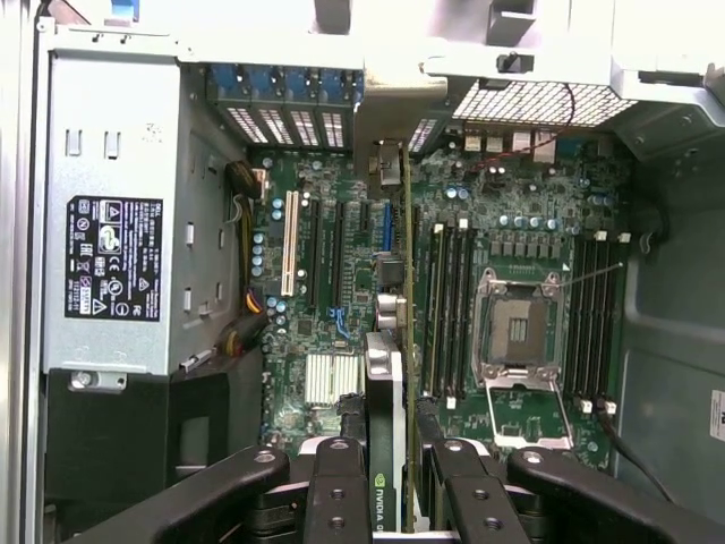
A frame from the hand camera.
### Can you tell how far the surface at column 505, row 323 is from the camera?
38.0 centimetres

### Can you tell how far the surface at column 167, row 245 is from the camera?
23.4 centimetres

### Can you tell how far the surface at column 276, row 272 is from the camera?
37.6 centimetres

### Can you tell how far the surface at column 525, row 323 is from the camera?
38.1 centimetres

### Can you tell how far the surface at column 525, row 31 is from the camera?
36.8 centimetres

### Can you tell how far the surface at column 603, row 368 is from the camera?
38.2 centimetres

